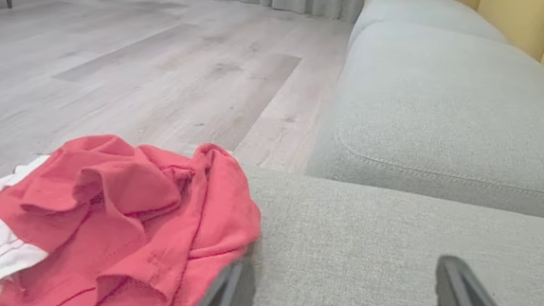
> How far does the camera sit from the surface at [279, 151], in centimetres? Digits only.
137.5
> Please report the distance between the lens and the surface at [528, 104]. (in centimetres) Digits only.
75.1
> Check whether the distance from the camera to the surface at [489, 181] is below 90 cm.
Yep.
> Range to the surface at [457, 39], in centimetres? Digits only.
129.4
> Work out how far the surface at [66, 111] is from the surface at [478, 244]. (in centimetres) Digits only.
138.4
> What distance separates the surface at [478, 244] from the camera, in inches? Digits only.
13.3
